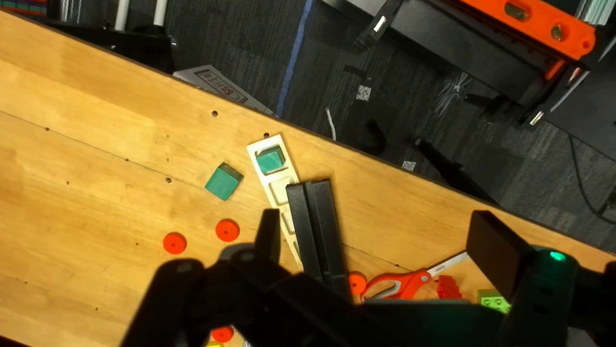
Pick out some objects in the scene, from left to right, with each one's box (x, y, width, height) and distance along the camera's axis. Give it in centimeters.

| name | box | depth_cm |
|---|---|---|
| red disc | [163, 232, 24, 22] | 58.3 |
| green block | [205, 162, 39, 39] | 51.6 |
| red disc | [216, 219, 24, 23] | 56.4 |
| green block | [256, 146, 30, 28] | 49.1 |
| black rectangular bar | [286, 179, 66, 122] | 52.0 |
| red plastic piece | [348, 271, 19, 24] | 56.9 |
| red scissors | [360, 251, 108, 51] | 56.2 |
| red plastic piece | [360, 270, 72, 31] | 56.1 |
| red plastic piece | [437, 275, 25, 24] | 54.0 |
| red plastic piece | [459, 0, 136, 60] | 56.4 |

